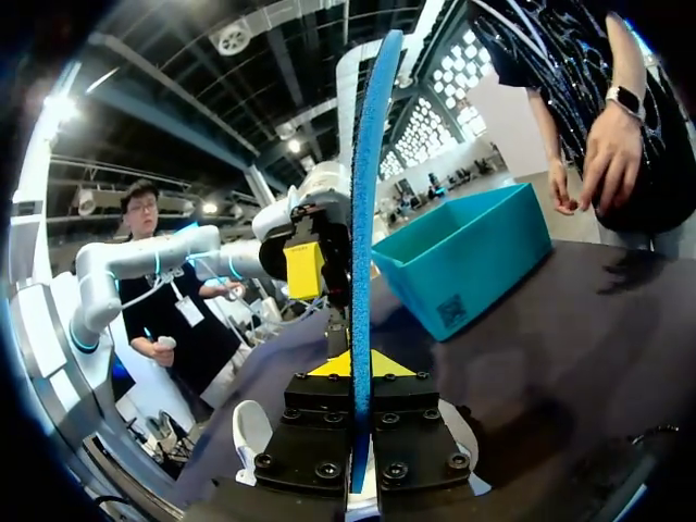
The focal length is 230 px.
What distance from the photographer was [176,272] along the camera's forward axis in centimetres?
80.7

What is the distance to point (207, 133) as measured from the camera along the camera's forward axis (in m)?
4.08

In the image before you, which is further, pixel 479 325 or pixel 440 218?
pixel 440 218

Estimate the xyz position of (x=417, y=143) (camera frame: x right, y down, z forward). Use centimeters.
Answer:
(196.4, -457.1, 737.1)

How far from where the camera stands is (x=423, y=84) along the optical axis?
576.9 centimetres

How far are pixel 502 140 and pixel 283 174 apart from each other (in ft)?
24.30

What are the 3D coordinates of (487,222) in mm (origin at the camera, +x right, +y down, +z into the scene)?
(189, -69, 308)

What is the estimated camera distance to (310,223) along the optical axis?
18.8 cm

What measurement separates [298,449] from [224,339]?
109.4 centimetres

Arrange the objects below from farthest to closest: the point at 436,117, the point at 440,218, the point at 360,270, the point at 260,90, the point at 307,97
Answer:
the point at 436,117
the point at 307,97
the point at 260,90
the point at 440,218
the point at 360,270

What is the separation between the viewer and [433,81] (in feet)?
17.60

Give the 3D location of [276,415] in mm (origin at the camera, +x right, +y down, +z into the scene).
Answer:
(-169, 289, 355)

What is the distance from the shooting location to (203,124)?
12.786 feet

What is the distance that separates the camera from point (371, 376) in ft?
0.29

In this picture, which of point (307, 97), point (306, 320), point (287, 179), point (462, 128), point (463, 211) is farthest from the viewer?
point (287, 179)

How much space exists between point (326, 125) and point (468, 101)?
179.71 inches

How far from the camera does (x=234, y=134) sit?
486.8cm

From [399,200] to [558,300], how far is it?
25.745 ft

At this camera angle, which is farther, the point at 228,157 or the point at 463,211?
the point at 228,157

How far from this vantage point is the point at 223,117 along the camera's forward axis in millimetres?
4174

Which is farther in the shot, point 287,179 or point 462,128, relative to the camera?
point 287,179

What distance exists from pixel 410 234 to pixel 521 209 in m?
0.37

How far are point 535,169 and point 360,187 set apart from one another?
20.604 feet
